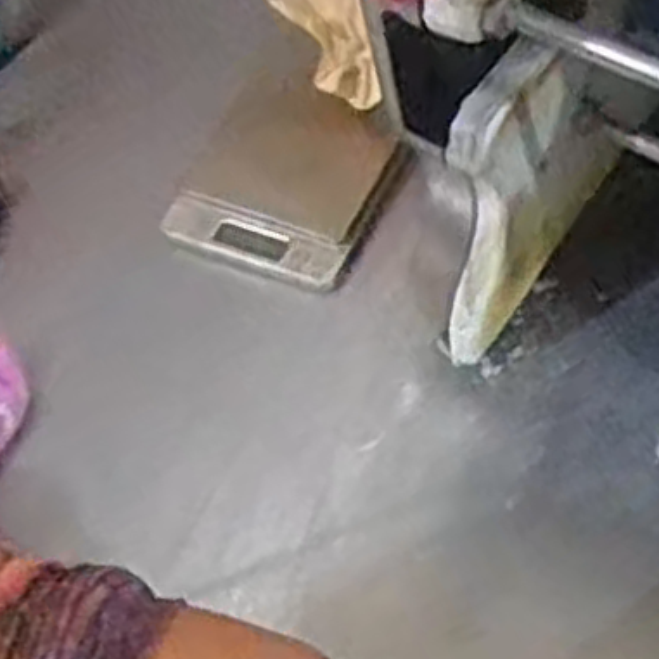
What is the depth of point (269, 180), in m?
0.66
